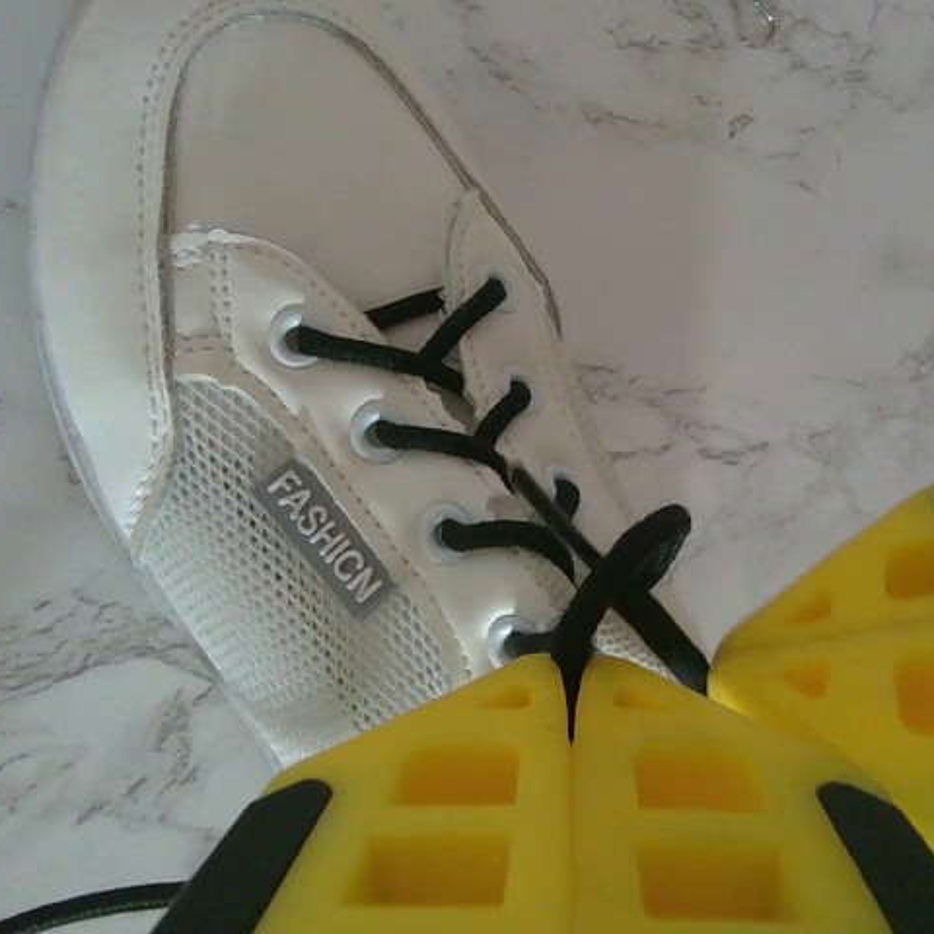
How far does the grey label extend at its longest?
around 2.6 centimetres

